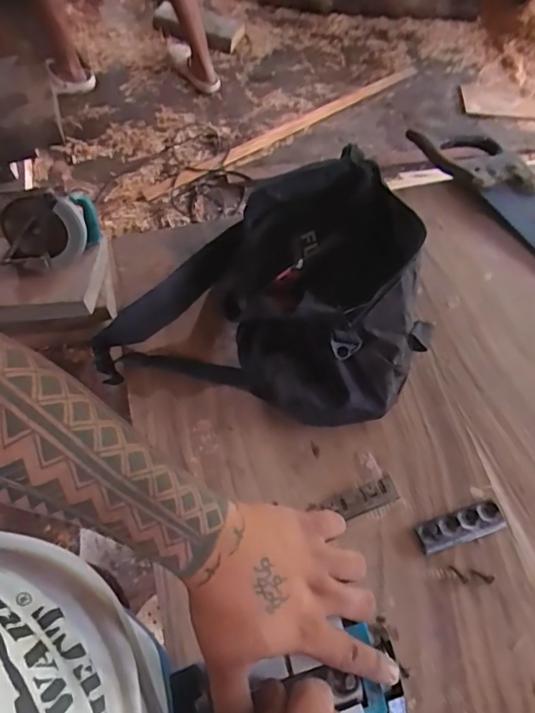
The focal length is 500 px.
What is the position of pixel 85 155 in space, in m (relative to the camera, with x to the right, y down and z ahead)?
(-0.612, -0.678, 1.688)

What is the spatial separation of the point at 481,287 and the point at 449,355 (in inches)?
5.15

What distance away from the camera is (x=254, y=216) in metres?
0.696

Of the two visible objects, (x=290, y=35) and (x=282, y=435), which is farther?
(x=290, y=35)

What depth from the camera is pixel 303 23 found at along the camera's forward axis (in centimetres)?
219.6

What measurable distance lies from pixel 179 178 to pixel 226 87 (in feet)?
1.516

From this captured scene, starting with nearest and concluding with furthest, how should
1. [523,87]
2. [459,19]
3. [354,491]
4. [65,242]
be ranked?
1. [354,491]
2. [65,242]
3. [523,87]
4. [459,19]

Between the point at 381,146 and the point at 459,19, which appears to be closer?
the point at 381,146

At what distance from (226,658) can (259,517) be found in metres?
0.089

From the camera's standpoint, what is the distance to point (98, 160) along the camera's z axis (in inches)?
67.67

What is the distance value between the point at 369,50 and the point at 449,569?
228.6 cm

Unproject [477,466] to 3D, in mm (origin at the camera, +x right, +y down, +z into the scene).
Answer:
(263, 137, 627)

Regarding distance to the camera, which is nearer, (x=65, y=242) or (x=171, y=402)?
(x=171, y=402)

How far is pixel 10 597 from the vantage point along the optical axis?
28.3 cm

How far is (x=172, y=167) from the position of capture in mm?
1734

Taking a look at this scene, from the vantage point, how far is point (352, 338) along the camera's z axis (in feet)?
1.938

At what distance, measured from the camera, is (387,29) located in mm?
2298

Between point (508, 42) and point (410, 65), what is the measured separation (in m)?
0.471

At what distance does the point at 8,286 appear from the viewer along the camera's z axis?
1.254 meters

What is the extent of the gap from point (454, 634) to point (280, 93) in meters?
2.019

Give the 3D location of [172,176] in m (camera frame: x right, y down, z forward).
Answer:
(-0.328, -0.621, 1.724)

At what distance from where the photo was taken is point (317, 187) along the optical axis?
0.695 meters

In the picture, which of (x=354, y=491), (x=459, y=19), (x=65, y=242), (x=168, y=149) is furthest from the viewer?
(x=459, y=19)
